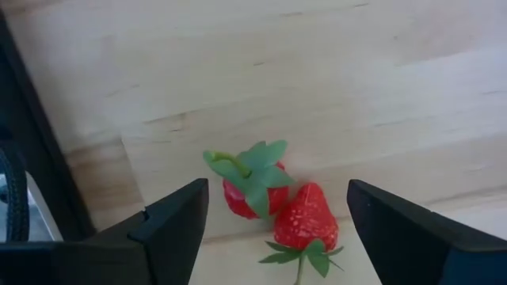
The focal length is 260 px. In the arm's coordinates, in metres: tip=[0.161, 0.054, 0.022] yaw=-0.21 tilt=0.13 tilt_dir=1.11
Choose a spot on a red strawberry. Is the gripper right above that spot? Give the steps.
Red strawberry: at (279, 193)
Spot straight below the gripper: (278, 187)
Error right in the picture ≈ 0.000 m
Error up in the picture ≈ -0.006 m
Picture right, in the arm's axes = (cos(yaw), sin(yaw)) = (cos(-0.21), sin(-0.21)) = (0.978, -0.208)
Picture up, in the arm's axes = (-sin(yaw), cos(yaw)) = (0.208, 0.978)
Move = error right × picture right + error up × picture up = 0.000 × (0.978, -0.208) + (-0.006) × (0.208, 0.978) = (-0.001, -0.006) m
New position = tip + move = (0.161, 0.054) + (-0.001, -0.006) = (0.160, 0.048) m
Distance to move = √((-0.001)² + (-0.006)²) = 0.006 m
Lined up (within 0.02 m)? 0.006 < 0.02, so yes
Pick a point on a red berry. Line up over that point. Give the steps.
Red berry: at (305, 222)
Spot straight below the gripper: (278, 187)
Error right in the picture ≈ 0.013 m
Error up in the picture ≈ -0.020 m
Picture right, in the arm's axes = (cos(yaw), sin(yaw)) = (cos(-0.21), sin(-0.21)) = (0.978, -0.208)
Picture up, in the arm's axes = (-sin(yaw), cos(yaw)) = (0.208, 0.978)
Move = error right × picture right + error up × picture up = 0.013 × (0.978, -0.208) + (-0.020) × (0.208, 0.978) = (0.009, -0.022) m
New position = tip + move = (0.161, 0.054) + (0.009, -0.022) = (0.170, 0.032) m
Distance to move = √(0.009² + (-0.022)²) = 0.024 m
Lined up before moving (within 0.02 m)? 0.024 ≥ 0.02, so no
